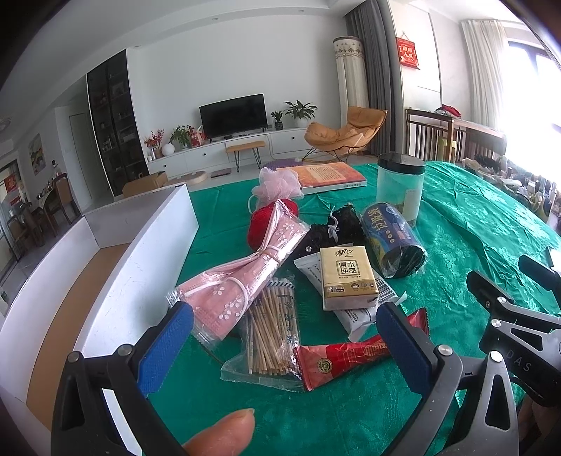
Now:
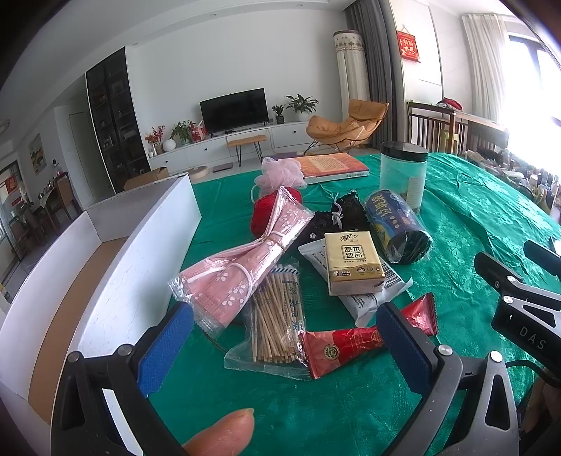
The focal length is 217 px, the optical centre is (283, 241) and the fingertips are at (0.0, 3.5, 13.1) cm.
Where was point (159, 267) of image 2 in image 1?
[157, 279]
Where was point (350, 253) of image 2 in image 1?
[345, 269]
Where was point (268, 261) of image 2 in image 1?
[264, 276]
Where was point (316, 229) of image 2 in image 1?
[312, 242]
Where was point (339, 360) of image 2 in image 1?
[332, 373]
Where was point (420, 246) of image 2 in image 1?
[415, 260]
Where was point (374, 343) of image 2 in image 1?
[366, 358]
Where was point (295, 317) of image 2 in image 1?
[290, 332]
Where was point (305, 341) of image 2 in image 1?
[299, 354]
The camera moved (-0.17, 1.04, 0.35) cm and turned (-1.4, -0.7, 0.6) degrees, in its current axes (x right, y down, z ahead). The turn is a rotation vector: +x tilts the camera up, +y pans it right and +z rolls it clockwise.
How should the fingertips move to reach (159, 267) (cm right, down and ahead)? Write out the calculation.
Match in image 1: (157, 279)
Lens distortion: too large to triangulate
Depth: about 24.5 cm
Right of the camera: about -16.0 cm
Down from the camera: about 3.3 cm
From the fingertips = (right, down, depth) - fingertips = (-16.0, 3.3, 24.5) - (0.0, 3.5, 13.1) = (-16.0, -0.2, 11.4) cm
Would the fingertips close on that exact spot? no
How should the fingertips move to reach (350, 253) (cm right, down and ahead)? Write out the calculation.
Match in image 1: (345, 269)
Lens distortion: small
Corrected for the turn = (345, 269) rotated by (1.4, 0.7, -0.6) degrees = (348, 263)
Parallax in y = 263 - 253 = 10 px
Pixels from centre = 263 - 241 = 22 px
Depth = (focal length * move down - pixels from centre * move ahead) / parallax = (217 * 1.04 - 22 * 0.35) / 10 = (225.68 - 7.7) / 10 = 217.98 / 10 = 21.8 cm
Right of the camera: about 6.9 cm
Down from the camera: about 1.3 cm
From the fingertips = (right, down, depth) - fingertips = (6.9, 1.3, 21.8) - (0.0, 3.5, 13.1) = (6.9, -2.2, 8.7) cm
Would the fingertips close on that exact spot? no
